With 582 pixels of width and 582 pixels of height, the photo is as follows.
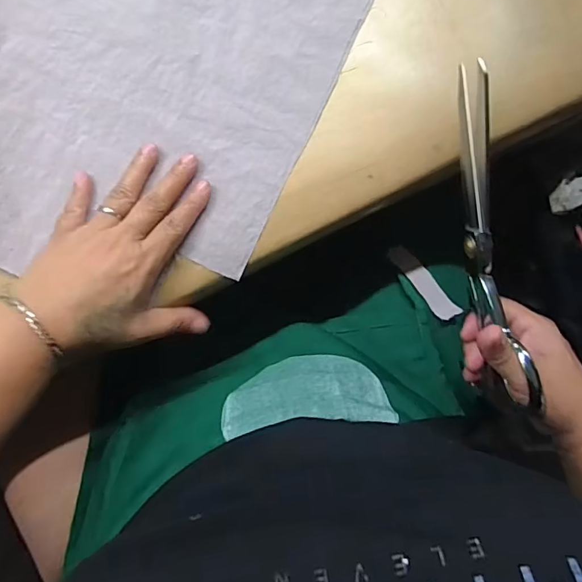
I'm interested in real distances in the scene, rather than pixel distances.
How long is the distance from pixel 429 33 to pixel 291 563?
0.354 m

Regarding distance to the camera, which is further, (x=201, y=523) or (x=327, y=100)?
(x=327, y=100)

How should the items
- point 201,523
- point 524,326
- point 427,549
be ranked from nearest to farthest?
point 427,549 → point 201,523 → point 524,326

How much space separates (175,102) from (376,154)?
0.509 ft

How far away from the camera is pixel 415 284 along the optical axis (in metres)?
0.439

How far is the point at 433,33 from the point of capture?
32.5 centimetres

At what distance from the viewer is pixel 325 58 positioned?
0.319 meters

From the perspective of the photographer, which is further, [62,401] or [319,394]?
[62,401]

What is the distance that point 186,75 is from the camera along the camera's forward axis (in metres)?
0.313

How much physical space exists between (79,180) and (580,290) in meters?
0.493

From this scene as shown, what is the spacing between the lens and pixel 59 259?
11.36 inches

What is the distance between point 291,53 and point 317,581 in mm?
317

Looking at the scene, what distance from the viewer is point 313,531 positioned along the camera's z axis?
21.1 centimetres

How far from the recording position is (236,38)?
31.5 centimetres

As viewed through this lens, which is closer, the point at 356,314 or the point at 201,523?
the point at 201,523

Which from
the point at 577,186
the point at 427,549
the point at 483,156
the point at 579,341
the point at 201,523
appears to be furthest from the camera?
the point at 579,341

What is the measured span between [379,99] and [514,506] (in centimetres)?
26.6

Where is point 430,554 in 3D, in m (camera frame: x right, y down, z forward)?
(0.056, 0.100, 0.196)

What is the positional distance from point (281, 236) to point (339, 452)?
148mm

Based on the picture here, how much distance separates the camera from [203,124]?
31.7cm

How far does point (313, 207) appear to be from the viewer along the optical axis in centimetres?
32.6

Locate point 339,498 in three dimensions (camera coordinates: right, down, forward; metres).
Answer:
(0.023, 0.091, 0.224)

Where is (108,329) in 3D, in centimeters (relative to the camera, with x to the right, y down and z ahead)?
(-11.3, 2.0, 28.9)
